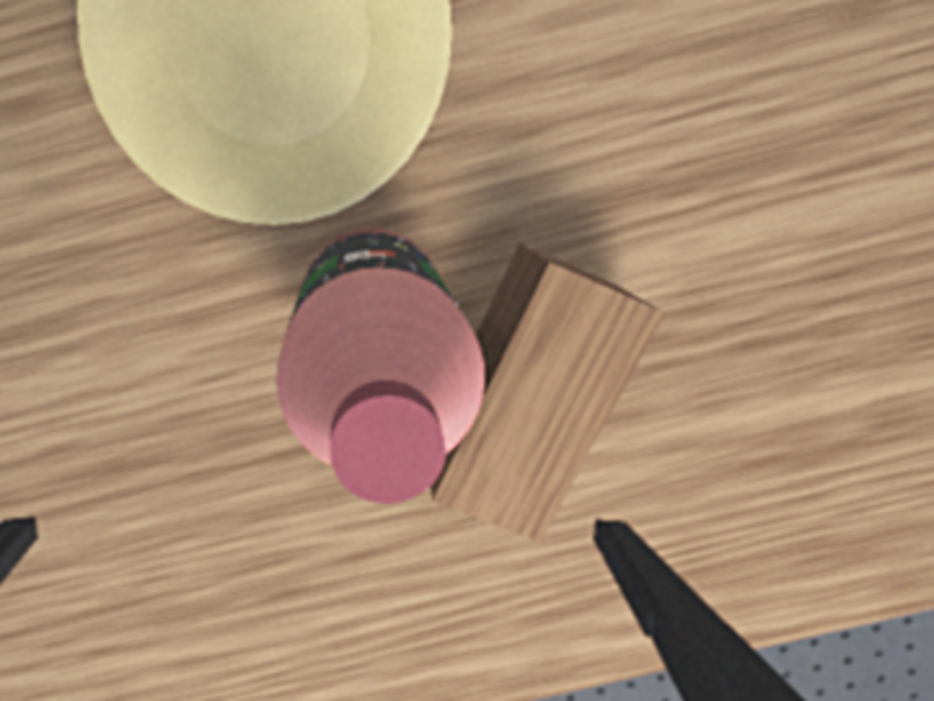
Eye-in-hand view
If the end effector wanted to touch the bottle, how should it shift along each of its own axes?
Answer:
The move is 1.1 centimetres right, 1.1 centimetres up and 8.4 centimetres forward.
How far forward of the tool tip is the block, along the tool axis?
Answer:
Approx. 18.5 centimetres.
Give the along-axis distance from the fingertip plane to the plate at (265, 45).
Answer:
24.0 centimetres forward.
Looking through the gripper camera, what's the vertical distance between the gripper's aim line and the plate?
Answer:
Should be 10.7 centimetres up.
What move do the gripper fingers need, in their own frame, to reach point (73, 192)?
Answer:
13.0 centimetres left, 4.3 centimetres up and 24.1 centimetres forward.
